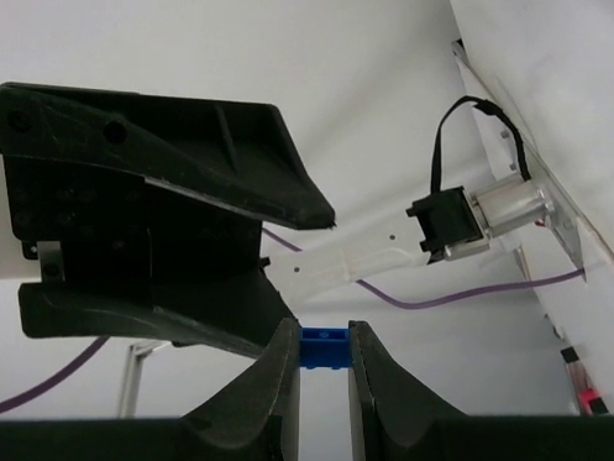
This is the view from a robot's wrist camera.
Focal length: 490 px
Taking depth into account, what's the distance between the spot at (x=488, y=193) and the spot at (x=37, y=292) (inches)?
20.3 in

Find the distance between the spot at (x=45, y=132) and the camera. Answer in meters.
0.176 m

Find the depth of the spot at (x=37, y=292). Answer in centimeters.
19.6 cm

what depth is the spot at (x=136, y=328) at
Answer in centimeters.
19.4 cm

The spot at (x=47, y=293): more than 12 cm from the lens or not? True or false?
true

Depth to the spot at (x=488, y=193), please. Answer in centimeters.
58.7 cm

